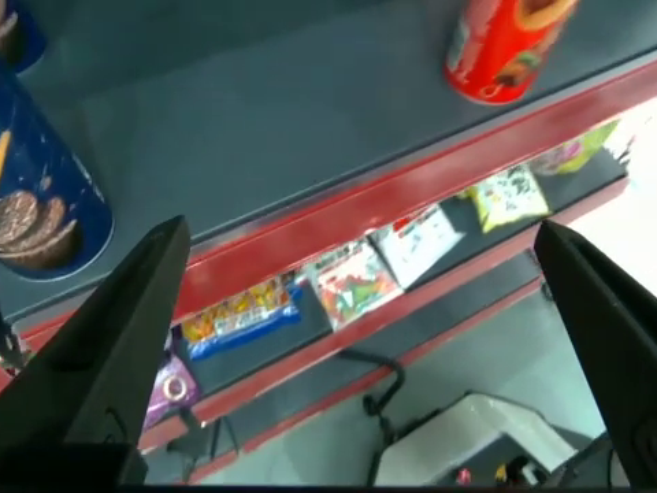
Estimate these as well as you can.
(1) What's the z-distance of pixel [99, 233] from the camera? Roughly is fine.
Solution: About 10 inches.
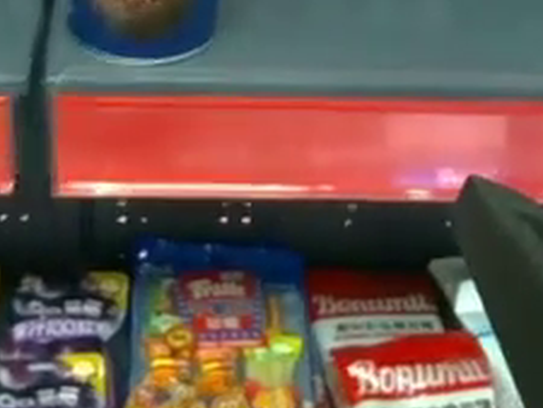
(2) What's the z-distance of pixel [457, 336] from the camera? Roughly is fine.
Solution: About 29 inches.
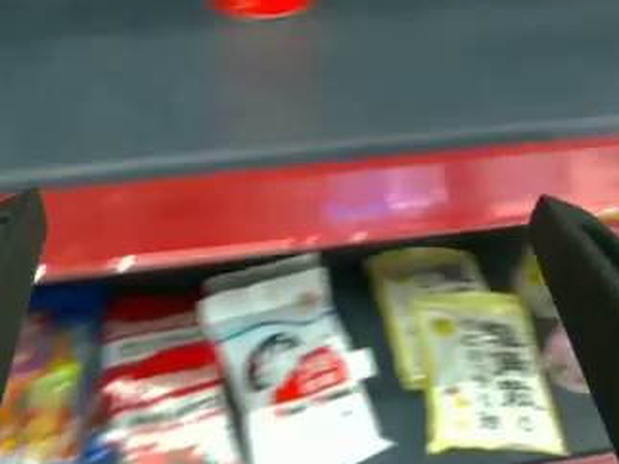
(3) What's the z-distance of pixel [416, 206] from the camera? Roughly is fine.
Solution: About 12 inches.
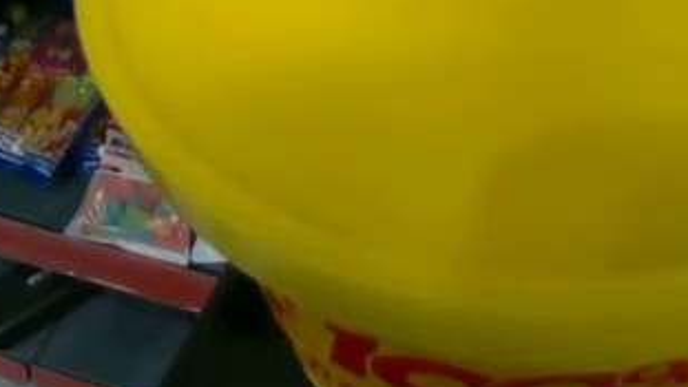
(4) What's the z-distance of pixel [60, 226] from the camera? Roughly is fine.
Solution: About 29 inches.
